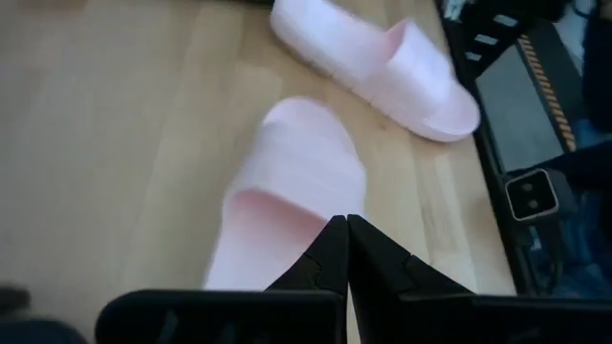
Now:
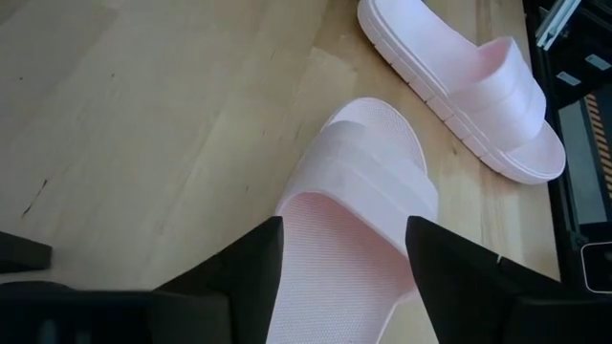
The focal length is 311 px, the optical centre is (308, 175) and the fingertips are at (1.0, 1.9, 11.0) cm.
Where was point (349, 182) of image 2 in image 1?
[278, 175]
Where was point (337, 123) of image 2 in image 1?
[265, 126]
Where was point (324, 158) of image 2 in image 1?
[254, 158]
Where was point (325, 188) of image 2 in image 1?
[256, 184]
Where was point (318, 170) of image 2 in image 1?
[249, 170]
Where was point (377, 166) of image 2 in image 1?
[303, 156]
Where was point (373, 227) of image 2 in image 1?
[304, 209]
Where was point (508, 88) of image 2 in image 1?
[411, 63]
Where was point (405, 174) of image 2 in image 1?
[331, 157]
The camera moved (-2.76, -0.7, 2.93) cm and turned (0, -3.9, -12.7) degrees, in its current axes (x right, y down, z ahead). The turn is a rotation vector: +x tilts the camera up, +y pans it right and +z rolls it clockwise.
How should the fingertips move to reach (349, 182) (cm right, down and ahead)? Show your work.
Match in image 1: (278, 175)
Lens distortion: small
Corrected for the turn = (278, 175) rotated by (0, 3.9, 12.7) degrees = (300, 171)
Shift in x = 300 - 349 = -49 px
Pixels from centre = 300 - 308 = -8 px
Depth = (focal length × move right - pixels from centre × move ahead) / shift = (311 × (-2.76) - (-8) × 2.93) / (-49) = (-858.36 - (-23.44)) / (-49) = -834.92 / (-49) = 17.0 cm
Right of the camera = (x - centre x) × depth / focal length = (349 - 308) × 17.0 / 311 = 2.2 cm
Down from the camera = (y - centre y) × depth / focal length = (182 - 175) × 17.0 / 311 = 0.4 cm
From the fingertips = (right, down, depth) - fingertips = (2.2, 0.4, 17.0) - (1.0, 1.9, 11.0) = (1.2, -1.5, 6.0) cm
Is that point where the fingertips would close? no
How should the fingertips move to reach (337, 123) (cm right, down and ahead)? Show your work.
Match in image 1: (265, 126)
Lens distortion: small
Corrected for the turn = (265, 126) rotated by (0, 3.9, 12.7) degrees = (298, 120)
Shift in x = 298 - 337 = -39 px
Pixels from centre = 298 - 308 = -10 px
Depth = (focal length × move right - pixels from centre × move ahead) / shift = (311 × (-2.76) - (-10) × 2.93) / (-39) = (-858.36 - (-29.3)) / (-39) = -829.06 / (-39) = 21.3 cm
Right of the camera = (x - centre x) × depth / focal length = (337 - 308) × 21.3 / 311 = 2.0 cm
Down from the camera = (y - centre y) × depth / focal length = (123 - 175) × 21.3 / 311 = -3.6 cm
From the fingertips = (right, down, depth) - fingertips = (2.0, -3.6, 21.3) - (1.0, 1.9, 11.0) = (1.0, -5.5, 10.3) cm
Is that point where the fingertips would close? no
